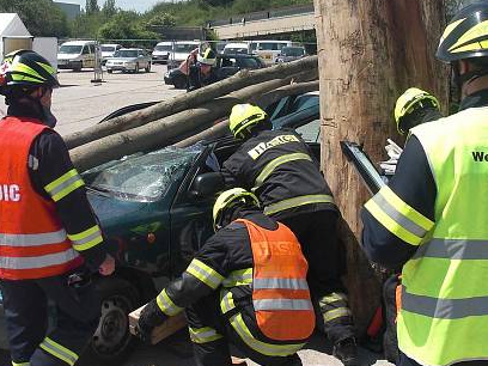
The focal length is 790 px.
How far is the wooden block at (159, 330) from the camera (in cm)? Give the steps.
Opposite edges: (128, 315), (185, 325)
Real size ≈ 36.5 cm
Apparent size = sqrt((185 - 128)^2 + (325 - 315)^2) = 58 px
Depth = focal length * real size / apparent size = 790 * 36.5 / 58 = 497.2 cm
